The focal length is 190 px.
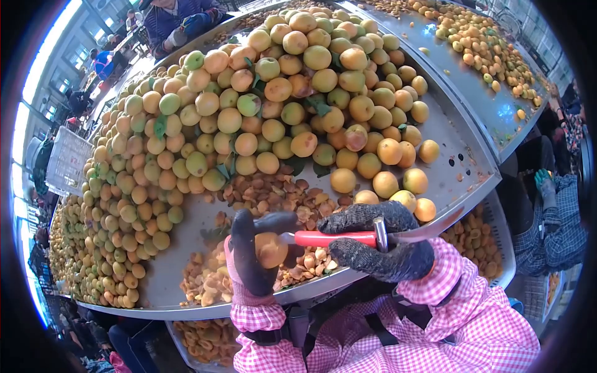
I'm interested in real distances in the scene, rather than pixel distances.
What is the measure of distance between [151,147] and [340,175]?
0.413 meters

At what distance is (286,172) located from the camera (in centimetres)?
39.0

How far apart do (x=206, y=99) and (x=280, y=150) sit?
18.6 cm

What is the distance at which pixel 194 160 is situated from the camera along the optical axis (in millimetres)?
359

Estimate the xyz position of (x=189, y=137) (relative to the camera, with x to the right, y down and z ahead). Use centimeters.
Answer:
(-25.6, -10.4, 37.4)

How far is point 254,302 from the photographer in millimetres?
211

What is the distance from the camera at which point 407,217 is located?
144 mm

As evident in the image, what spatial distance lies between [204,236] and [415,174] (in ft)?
1.505

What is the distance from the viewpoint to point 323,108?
327mm

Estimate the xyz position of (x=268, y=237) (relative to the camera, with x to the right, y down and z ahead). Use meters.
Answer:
(-0.041, 0.067, 0.228)

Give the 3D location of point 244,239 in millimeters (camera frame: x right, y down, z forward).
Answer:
(-64, 62, 200)

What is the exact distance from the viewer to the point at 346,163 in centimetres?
35.6

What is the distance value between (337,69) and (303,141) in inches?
6.59

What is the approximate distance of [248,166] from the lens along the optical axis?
0.382 m

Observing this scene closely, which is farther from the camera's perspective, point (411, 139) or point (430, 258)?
point (411, 139)

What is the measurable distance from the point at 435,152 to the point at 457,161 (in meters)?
0.099

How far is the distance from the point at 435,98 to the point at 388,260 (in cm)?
49.5

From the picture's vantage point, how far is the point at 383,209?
0.155 metres

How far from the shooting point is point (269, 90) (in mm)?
317

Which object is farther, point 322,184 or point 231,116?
point 322,184
